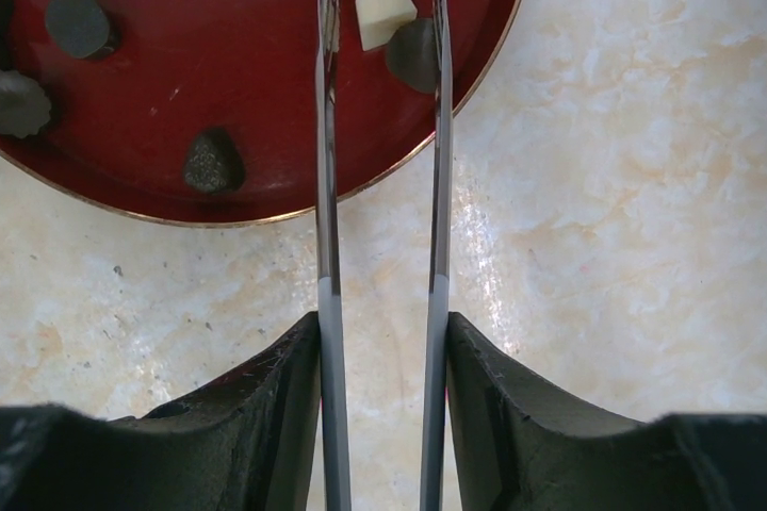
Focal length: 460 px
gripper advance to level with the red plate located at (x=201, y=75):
139 millimeters
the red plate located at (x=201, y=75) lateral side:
left
